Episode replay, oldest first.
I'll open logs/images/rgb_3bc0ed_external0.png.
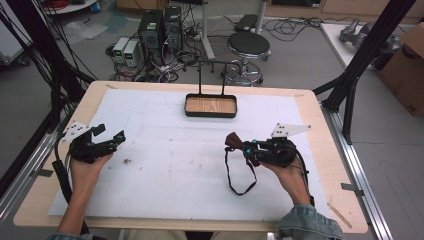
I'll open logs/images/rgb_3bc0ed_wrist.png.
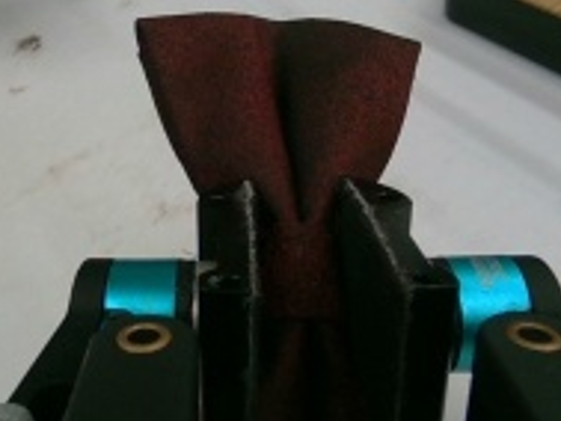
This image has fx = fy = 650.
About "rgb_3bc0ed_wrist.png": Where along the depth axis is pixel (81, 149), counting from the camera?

0.333m, roughly.

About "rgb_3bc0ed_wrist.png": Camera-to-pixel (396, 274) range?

The depth is 0.083m.

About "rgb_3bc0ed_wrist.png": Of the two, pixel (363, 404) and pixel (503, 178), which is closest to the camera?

Looks like pixel (363, 404).

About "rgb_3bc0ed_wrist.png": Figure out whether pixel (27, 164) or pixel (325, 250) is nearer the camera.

Pixel (325, 250).

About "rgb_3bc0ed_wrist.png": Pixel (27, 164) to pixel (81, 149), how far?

The distance is about 0.030m.

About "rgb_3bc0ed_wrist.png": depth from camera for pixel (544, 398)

Roughly 0.063m.

